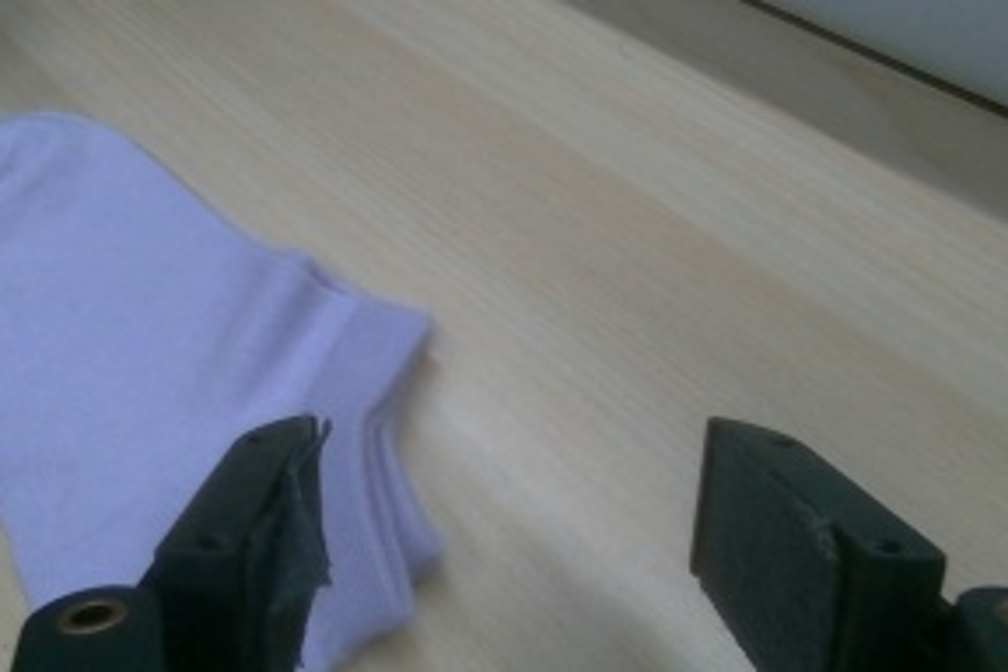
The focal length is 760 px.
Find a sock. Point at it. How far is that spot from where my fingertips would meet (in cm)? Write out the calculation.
Where the fingertips would meet: at (499, 464), depth ~ 11.2 cm
Sock: at (92, 330), depth ~ 18.2 cm
Ahead = object depth - fingertip depth = 18.2 - 11.2 = 7.0 cm
Right of the fingertips ~ -9.2 cm
Down from the fingertips ~ -2.8 cm
Straight-line distance = sqrt(ahead**2 + right**2 + down**2) = sqrt(7.0**2 + (-9.2)**2 + (-2.8)**2) = 11.9 cm
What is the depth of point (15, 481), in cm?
16.4
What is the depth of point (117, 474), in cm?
16.1
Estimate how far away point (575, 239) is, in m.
0.180
